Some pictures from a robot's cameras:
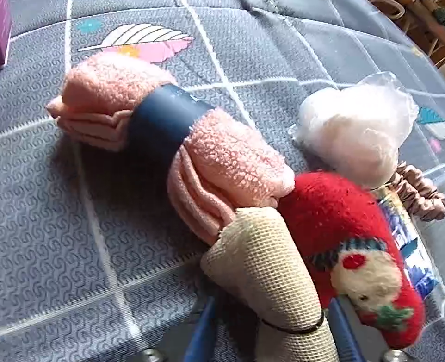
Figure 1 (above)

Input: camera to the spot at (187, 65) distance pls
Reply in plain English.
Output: 188 millimeters, roughly.
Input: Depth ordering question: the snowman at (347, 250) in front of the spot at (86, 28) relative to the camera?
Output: Yes.
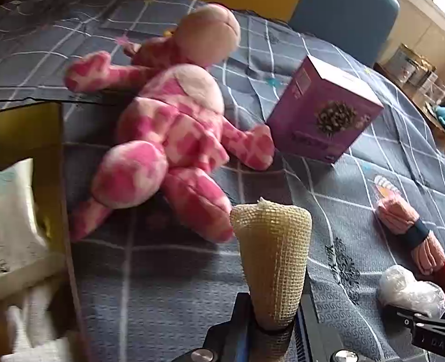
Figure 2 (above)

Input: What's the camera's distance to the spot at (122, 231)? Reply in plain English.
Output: Its depth is about 218 millimeters.
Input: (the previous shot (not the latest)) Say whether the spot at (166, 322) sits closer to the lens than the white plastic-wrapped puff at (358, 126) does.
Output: Yes.
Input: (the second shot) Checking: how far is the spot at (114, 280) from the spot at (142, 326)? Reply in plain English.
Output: Roughly 40 millimeters in a straight line.
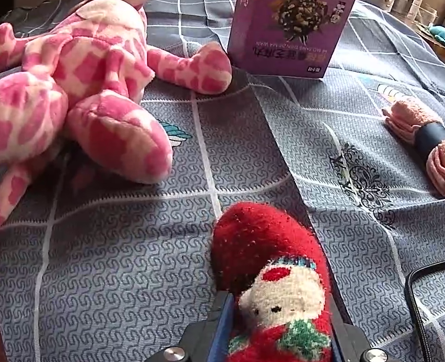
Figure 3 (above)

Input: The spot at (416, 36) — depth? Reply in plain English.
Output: 561 millimeters from the camera.
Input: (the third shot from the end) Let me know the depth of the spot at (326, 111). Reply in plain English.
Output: Roughly 154 millimeters.
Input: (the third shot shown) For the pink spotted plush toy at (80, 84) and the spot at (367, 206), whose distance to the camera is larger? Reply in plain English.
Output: The spot at (367, 206) is farther.
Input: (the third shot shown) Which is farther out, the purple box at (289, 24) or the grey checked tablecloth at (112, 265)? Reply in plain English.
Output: It's the purple box.
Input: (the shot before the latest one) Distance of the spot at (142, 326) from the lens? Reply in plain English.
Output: It's roughly 167 millimeters from the lens.
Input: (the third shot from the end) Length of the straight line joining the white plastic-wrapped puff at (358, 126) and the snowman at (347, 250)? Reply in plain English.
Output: The distance is about 70 millimeters.
